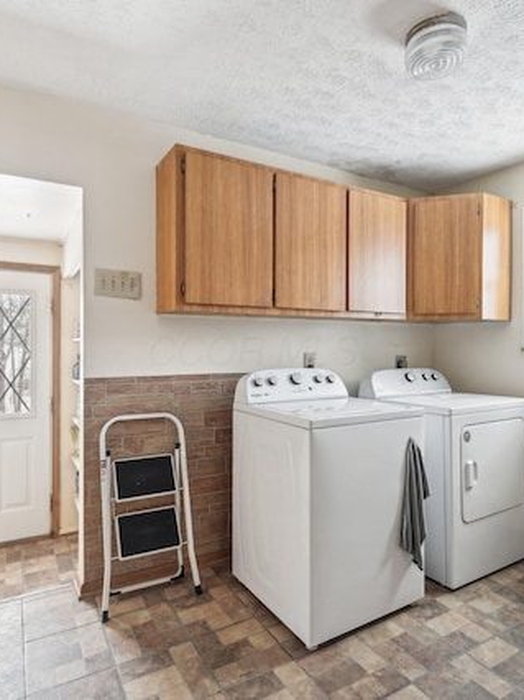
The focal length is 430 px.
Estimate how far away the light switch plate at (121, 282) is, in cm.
236.1
